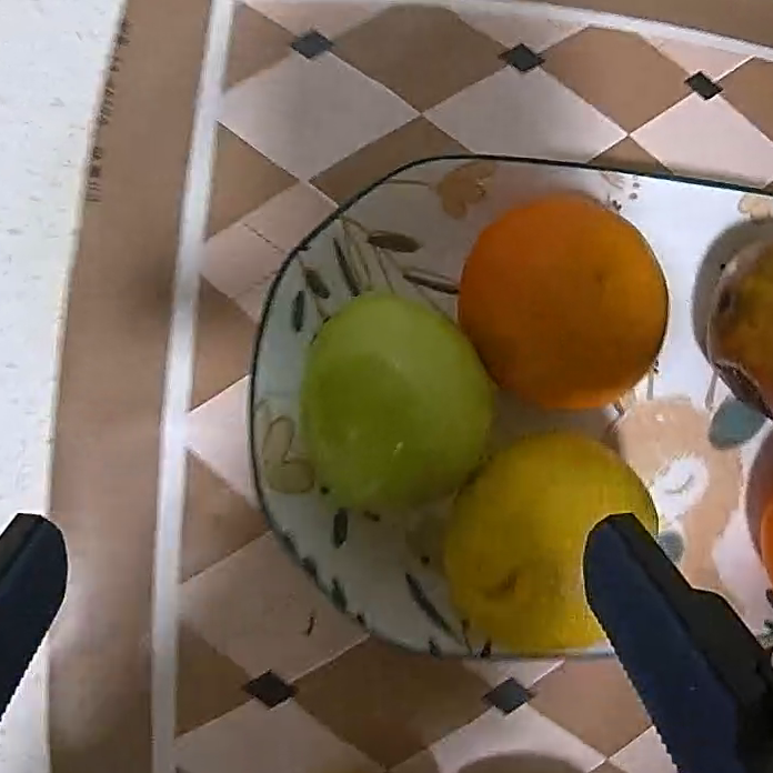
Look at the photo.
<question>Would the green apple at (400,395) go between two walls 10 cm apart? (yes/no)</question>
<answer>Yes</answer>
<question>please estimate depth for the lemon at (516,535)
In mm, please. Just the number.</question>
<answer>158</answer>
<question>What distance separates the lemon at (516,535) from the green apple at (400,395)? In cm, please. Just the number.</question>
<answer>4.6</answer>
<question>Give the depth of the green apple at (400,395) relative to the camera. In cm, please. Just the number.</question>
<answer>17.3</answer>
